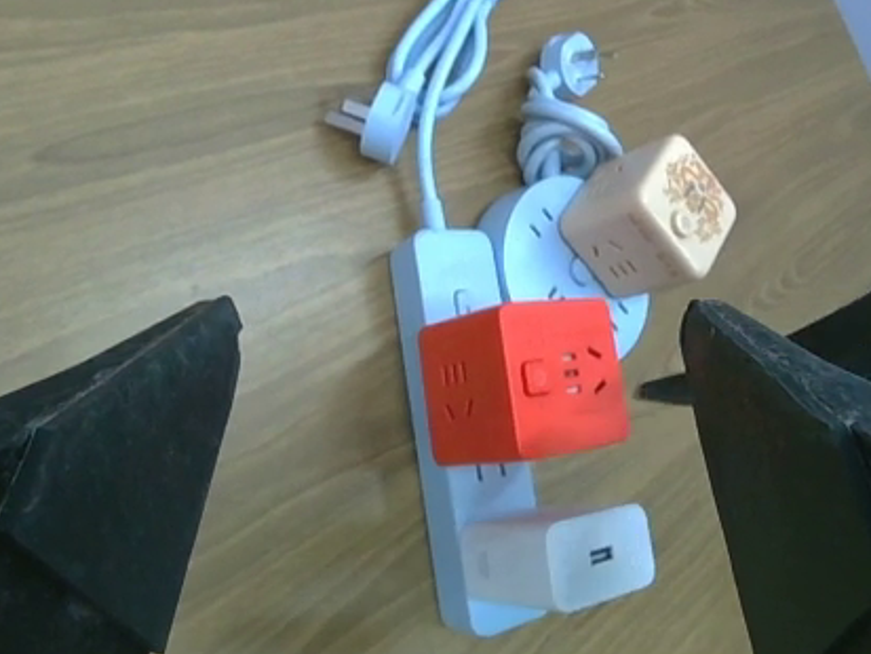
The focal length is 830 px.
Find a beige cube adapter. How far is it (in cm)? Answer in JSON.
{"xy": [648, 222], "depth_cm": 37.6}
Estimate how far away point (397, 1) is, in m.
0.440
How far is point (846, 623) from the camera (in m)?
0.084
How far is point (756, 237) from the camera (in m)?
0.577
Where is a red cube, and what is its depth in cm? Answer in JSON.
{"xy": [521, 380], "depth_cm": 30.6}
